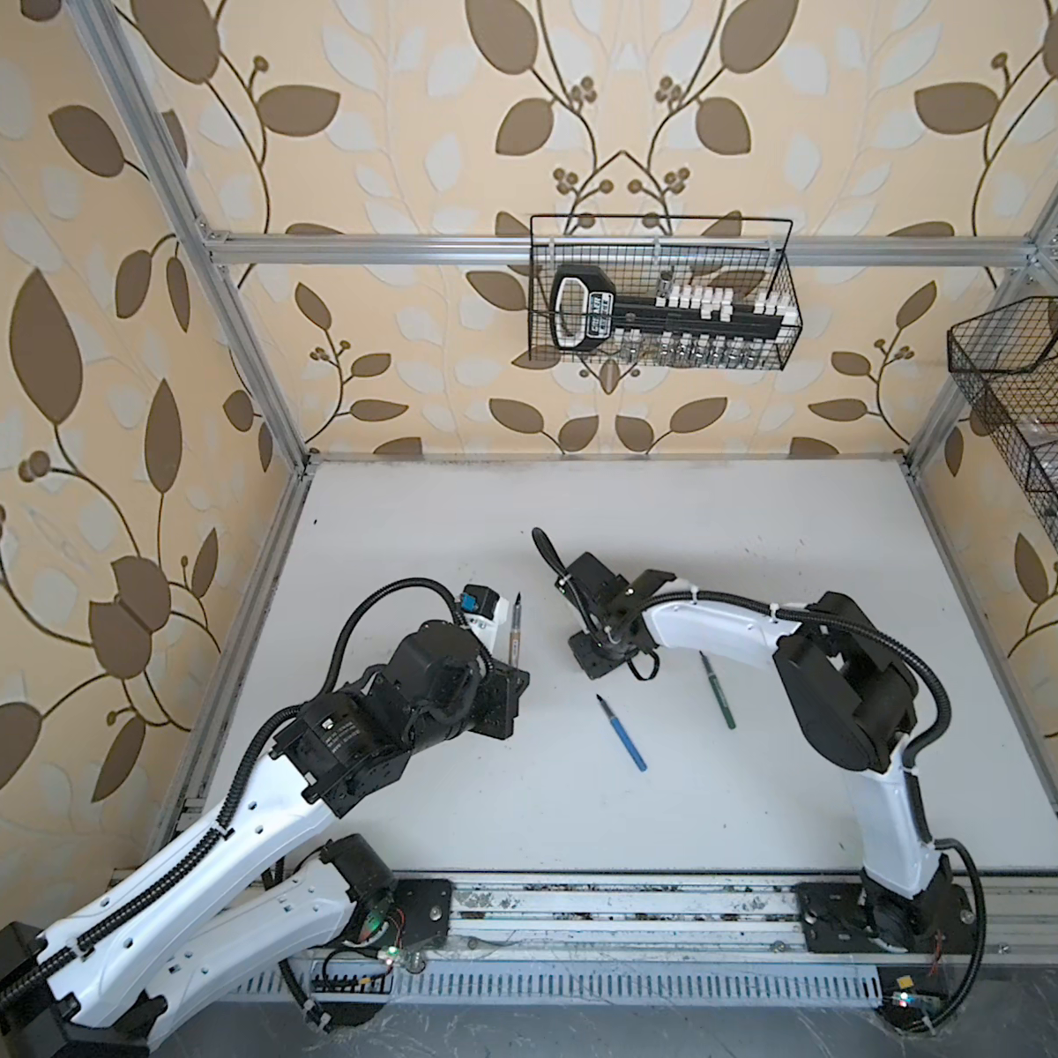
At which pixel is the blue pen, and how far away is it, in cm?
(623, 734), 88.5 cm
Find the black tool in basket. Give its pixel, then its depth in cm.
(587, 309), 84.6 cm
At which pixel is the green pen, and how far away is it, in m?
(732, 724), 0.899 m
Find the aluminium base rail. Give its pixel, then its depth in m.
(840, 924), 0.727 m
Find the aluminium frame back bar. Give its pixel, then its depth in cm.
(218, 249), 93.0 cm
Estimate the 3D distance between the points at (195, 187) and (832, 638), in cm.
98.4
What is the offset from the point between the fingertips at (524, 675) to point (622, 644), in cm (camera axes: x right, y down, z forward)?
11.0, -4.1, -2.9
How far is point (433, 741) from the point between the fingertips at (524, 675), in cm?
18.0
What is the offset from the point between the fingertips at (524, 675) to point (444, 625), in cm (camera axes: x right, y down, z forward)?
-5.8, -8.4, -17.2
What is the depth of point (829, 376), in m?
1.113
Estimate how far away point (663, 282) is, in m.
0.810
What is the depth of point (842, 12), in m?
0.733
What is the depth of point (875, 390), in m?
1.136
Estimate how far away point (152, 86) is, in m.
0.798
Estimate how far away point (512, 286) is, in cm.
98.4
